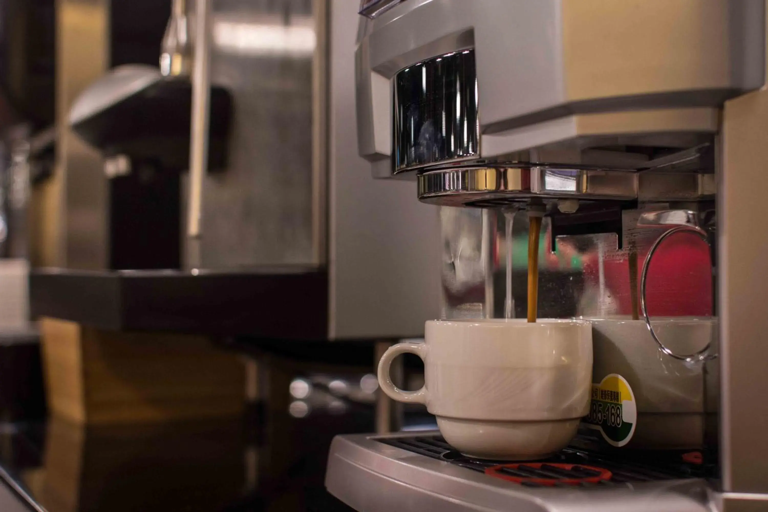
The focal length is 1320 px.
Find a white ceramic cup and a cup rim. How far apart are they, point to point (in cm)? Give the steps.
White ceramic cup: pixel (501, 383), depth ≈ 64.1 cm
Cup rim: pixel (511, 323), depth ≈ 66.0 cm
Gap across the image ≈ 2.9 cm
Depth gap = 66.0 - 64.1 = 1.9 cm
Distance = √(gap across the image² + depth gap²) = √(2.9² + 1.9²) = 3.5 cm
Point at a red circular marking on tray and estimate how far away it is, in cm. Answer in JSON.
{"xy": [548, 480], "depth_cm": 61.5}
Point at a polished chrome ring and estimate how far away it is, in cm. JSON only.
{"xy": [522, 185], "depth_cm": 65.2}
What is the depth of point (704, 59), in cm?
58.0
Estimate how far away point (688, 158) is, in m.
0.652
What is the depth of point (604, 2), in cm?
58.4
